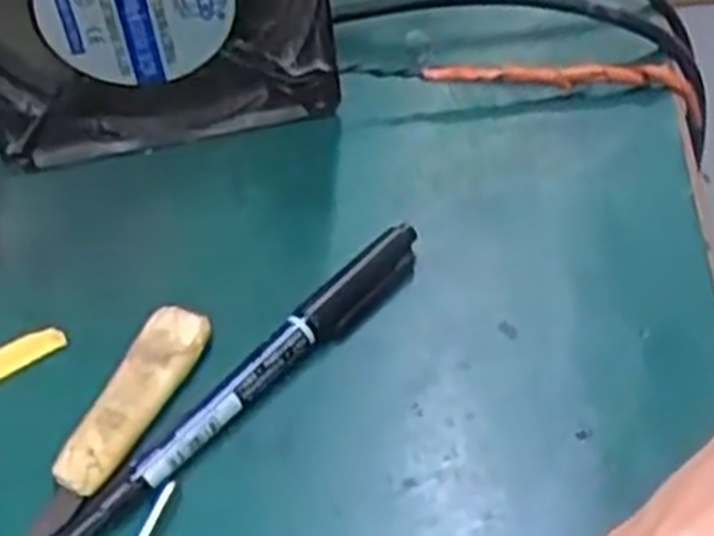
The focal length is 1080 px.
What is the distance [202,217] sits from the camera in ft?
1.184

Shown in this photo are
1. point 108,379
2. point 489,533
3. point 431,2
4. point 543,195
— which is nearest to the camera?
point 489,533

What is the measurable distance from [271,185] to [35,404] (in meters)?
0.108

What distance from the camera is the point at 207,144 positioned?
382 mm

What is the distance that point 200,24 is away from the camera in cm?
34.4

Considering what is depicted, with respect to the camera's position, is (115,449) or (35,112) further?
(35,112)

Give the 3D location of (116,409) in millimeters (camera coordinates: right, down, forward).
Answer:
(-68, 40, 306)

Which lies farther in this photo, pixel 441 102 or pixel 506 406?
pixel 441 102

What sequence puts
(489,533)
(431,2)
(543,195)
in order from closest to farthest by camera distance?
(489,533) < (543,195) < (431,2)

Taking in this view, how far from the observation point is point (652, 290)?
0.328m

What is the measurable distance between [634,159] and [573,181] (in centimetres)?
2.2

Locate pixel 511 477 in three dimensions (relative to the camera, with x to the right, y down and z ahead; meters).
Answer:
(0.042, 0.057, 0.292)

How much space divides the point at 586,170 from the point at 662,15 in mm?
88

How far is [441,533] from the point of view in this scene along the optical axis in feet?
0.929

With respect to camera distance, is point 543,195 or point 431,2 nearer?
point 543,195

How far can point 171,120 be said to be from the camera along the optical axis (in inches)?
15.20

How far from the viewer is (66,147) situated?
378 mm

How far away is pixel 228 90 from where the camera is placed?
38.0 centimetres

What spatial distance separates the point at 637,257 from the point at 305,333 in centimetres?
10.7

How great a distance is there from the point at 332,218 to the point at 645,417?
0.390 feet

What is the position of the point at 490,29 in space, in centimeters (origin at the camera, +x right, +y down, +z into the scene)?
(5.0, -9.0, 40.5)

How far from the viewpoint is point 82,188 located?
0.377 metres

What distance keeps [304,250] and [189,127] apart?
0.074 metres
